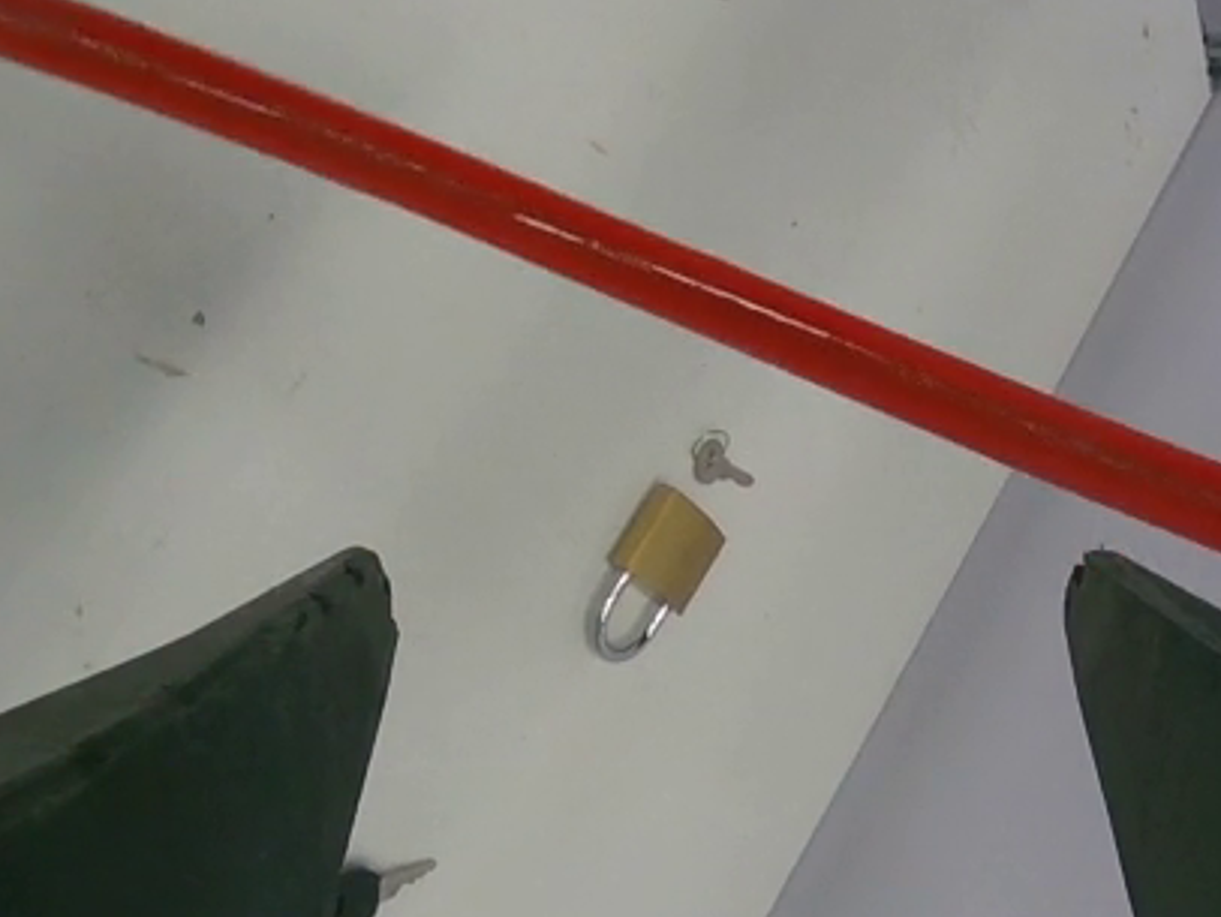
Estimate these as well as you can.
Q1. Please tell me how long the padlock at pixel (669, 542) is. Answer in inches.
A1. 2.9 inches

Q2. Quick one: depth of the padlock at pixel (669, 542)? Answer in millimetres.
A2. 479 millimetres

